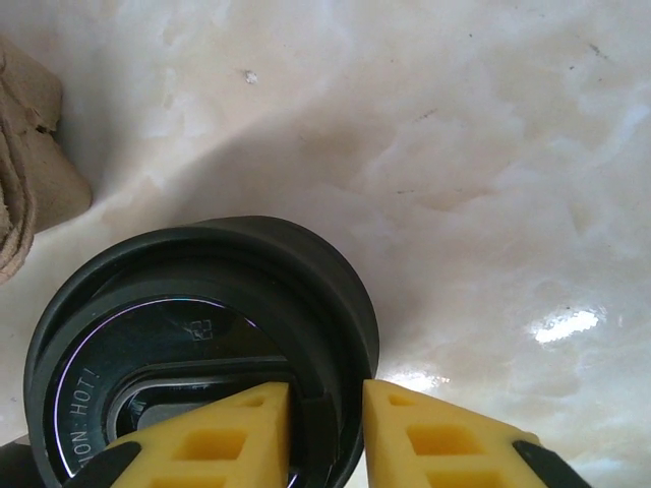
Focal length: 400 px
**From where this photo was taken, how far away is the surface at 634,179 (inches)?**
Roughly 4 in

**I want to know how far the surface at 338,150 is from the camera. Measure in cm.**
Roughly 13 cm

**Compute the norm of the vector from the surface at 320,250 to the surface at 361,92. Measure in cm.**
Roughly 5 cm

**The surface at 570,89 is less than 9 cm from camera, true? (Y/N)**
N

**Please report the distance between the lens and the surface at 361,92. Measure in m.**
Roughly 0.13 m

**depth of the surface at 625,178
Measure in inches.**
Roughly 4 in

